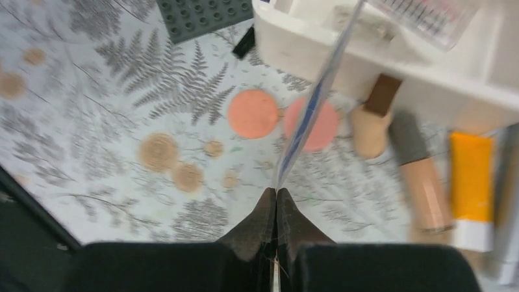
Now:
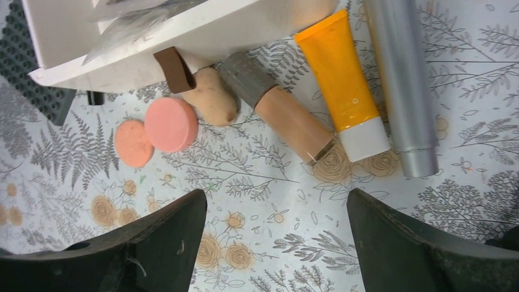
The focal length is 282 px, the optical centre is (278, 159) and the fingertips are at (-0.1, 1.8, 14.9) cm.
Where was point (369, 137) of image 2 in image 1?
[481, 235]
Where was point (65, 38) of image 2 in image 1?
out of view
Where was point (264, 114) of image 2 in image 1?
[416, 174]
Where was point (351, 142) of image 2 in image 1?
[462, 232]
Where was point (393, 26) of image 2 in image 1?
out of view
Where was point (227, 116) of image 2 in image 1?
[377, 154]
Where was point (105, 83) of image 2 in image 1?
[288, 53]
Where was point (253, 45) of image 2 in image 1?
[421, 116]
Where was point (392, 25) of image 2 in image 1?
out of view
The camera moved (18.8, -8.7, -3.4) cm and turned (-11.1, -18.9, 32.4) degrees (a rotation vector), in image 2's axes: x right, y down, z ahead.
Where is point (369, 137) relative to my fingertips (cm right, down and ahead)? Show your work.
Match in image 1: (481, 235)
Lens distortion: small
Corrected for the turn = (481, 235) rotated by (11.1, 18.9, -32.4) degrees = (672, -3)
Disparity in x = 672 - 369 = 303 px
Pixels from centre = 672 - 278 = 394 px
Depth = (focal length × move right - pixels from centre × move ahead) / disparity = (282 × 18.8 - 394 × (-3.4)) / 303 = (5301.6 - (-1339.6)) / 303 = 6641.2 / 303 = 21.9 cm
Right of the camera = (x - centre x) × depth / focal length = (369 - 278) × 21.9 / 282 = 7.1 cm
Down from the camera = (y - centre y) × depth / focal length = (137 - 159) × 21.9 / 282 = -1.7 cm
From the fingertips = (right, down, depth) - fingertips = (7.1, -1.7, 21.9) - (-0.1, 1.8, 14.9) = (7.2, -3.5, 7.0) cm
Would closing now pinch that exact spot? no
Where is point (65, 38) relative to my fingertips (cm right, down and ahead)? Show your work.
Match in image 1: out of view, so can't triangulate
Depth by eye ≈ 26.1 cm
Right of the camera ≈ -20.0 cm
Down from the camera ≈ -11.3 cm
From the fingertips = (right, down, depth) - fingertips = (-20.0, -11.3, 26.1) - (-0.1, 1.8, 14.9) = (-19.9, -13.1, 11.2) cm
Would closing now pinch that exact spot? no
